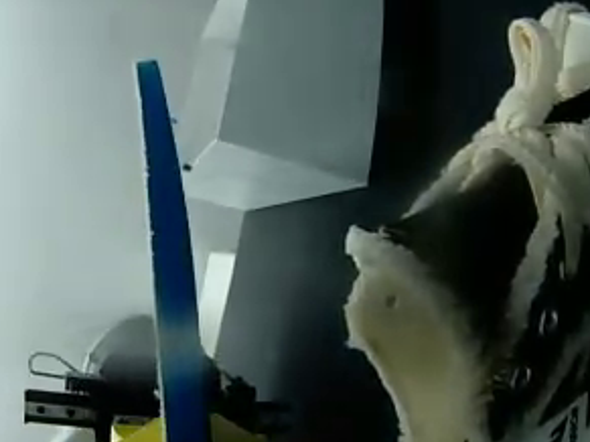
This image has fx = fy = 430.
(1) Estimate how far pixel (252, 292) lies from pixel (260, 11) in the physical scene.
Solution: approximately 38.5 centimeters
(2) Which object has the greater depth, pixel (453, 226) or pixel (274, 197)?
Solution: pixel (274, 197)
(3) At what distance from the camera does pixel (185, 94) appear?
Solution: approximately 153.0 centimeters
(4) Check: pixel (260, 11) nearer than 84 centimeters to camera? True or false?
Solution: true
(5) What distance is pixel (303, 142) from the camera at?
Solution: approximately 35.9 centimeters
(6) What's the camera depth reading for pixel (252, 292)?
Solution: approximately 60.1 centimeters
(7) Is pixel (337, 323) at less than 30 centimeters from the camera? True or false?
Solution: false
(8) If you stretched a string from pixel (453, 226) straight to pixel (185, 94), how long would it be?
Solution: approximately 155.5 centimeters
